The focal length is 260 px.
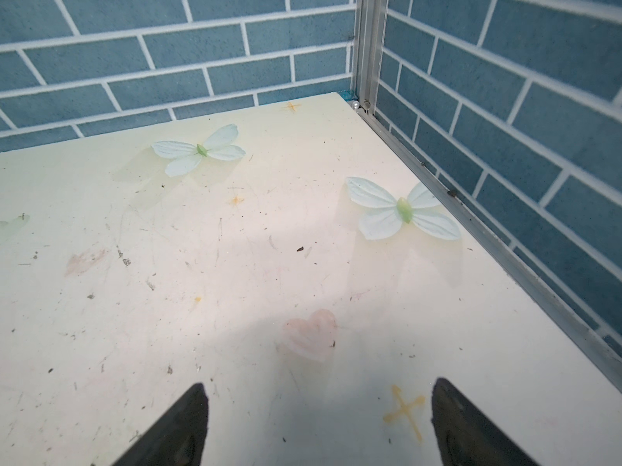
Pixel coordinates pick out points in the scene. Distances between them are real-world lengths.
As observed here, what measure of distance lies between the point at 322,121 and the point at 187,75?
199 mm

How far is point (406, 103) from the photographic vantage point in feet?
1.239

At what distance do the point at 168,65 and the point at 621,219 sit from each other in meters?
0.488

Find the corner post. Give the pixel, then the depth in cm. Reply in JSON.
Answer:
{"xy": [366, 53], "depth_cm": 41.1}

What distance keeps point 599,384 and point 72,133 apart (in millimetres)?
592

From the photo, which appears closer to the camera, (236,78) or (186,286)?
(186,286)

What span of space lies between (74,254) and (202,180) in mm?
124

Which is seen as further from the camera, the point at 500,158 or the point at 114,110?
the point at 114,110

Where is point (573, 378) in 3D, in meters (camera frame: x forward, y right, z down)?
(0.148, 0.155, 0.080)

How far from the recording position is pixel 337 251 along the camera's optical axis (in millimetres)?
216

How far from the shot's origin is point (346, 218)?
0.790 ft

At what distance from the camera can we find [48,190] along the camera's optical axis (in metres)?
0.284

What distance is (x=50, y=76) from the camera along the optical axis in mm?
335

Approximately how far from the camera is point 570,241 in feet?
0.693

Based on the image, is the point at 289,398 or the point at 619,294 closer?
the point at 289,398

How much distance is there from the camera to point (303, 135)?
0.339m

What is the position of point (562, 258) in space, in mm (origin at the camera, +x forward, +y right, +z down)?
(220, 216, 20)

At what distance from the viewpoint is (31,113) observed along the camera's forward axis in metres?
0.353
